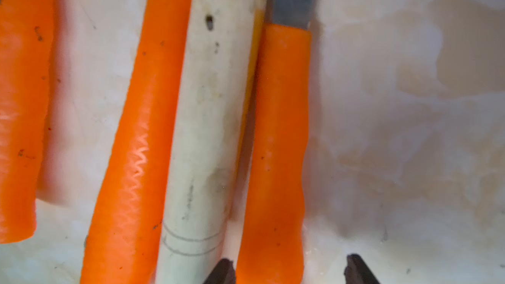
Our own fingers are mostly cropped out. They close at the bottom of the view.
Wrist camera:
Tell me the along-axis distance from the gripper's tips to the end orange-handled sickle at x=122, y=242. 0.6 centimetres
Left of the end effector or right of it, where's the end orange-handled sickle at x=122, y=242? left
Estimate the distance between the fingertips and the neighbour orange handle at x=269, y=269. 0.9 centimetres
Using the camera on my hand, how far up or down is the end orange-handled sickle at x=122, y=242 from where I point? 0.8 centimetres up
